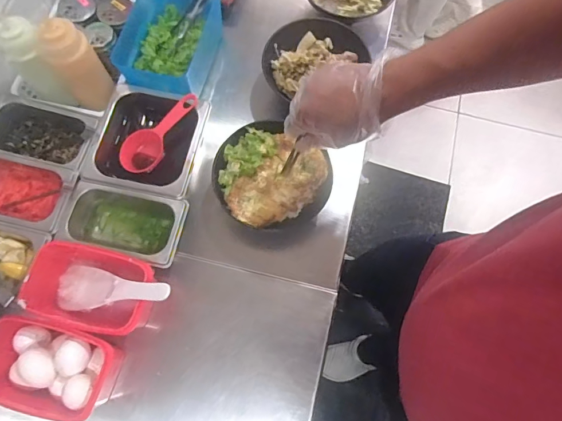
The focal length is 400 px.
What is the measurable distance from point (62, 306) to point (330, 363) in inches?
35.05

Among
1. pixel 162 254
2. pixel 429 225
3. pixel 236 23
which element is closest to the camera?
pixel 162 254

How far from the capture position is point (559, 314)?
235mm

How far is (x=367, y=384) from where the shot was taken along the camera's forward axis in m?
1.279

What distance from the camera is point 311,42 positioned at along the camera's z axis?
72.1cm

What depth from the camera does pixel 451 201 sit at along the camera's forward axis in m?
1.513

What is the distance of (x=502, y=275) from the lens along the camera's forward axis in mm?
293

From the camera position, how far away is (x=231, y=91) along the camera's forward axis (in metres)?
0.747

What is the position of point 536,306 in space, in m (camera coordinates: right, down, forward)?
(0.164, 0.062, 0.253)

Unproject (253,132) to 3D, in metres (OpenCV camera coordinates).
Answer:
(-0.043, -0.123, 0.642)

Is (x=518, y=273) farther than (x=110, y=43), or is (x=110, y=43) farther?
(x=110, y=43)

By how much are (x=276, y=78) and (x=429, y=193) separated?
101.0 centimetres

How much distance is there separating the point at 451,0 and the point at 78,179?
154.6cm

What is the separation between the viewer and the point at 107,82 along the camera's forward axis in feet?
2.201

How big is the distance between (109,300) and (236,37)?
0.560m

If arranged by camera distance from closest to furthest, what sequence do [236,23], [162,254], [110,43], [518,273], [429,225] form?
1. [518,273]
2. [162,254]
3. [110,43]
4. [236,23]
5. [429,225]

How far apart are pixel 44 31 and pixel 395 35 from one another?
4.821 ft

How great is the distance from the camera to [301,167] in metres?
0.634

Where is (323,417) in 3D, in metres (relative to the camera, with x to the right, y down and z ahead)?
(0.138, 0.664, 1.287)

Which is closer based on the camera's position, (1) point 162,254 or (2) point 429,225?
(1) point 162,254

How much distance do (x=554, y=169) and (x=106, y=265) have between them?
1647 millimetres

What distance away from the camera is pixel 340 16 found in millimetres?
721

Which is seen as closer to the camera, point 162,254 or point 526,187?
point 162,254
